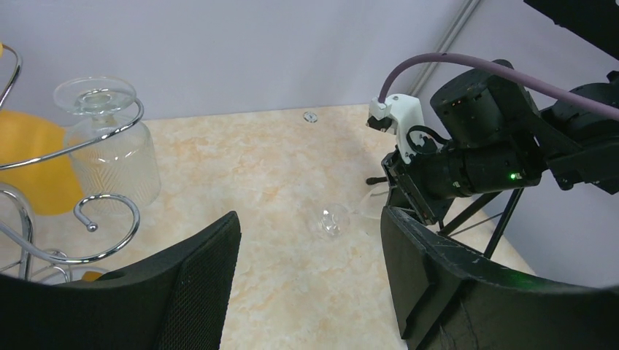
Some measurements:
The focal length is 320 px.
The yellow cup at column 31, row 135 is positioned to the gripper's left.
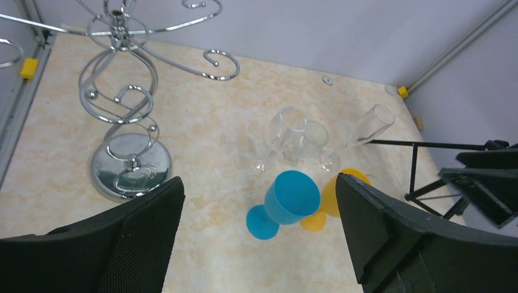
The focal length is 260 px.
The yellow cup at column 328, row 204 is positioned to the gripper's right.
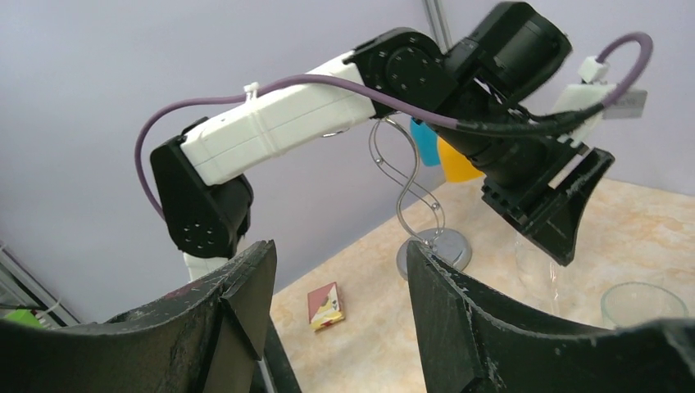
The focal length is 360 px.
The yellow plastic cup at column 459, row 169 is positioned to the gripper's right.
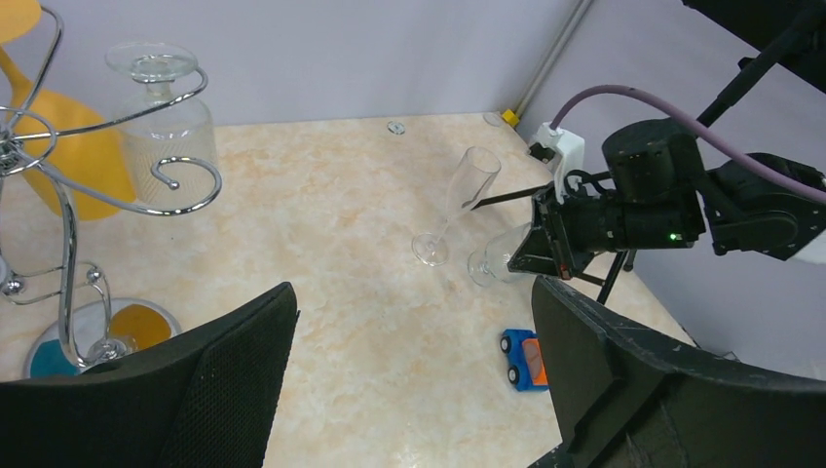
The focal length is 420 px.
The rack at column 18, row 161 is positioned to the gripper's left.
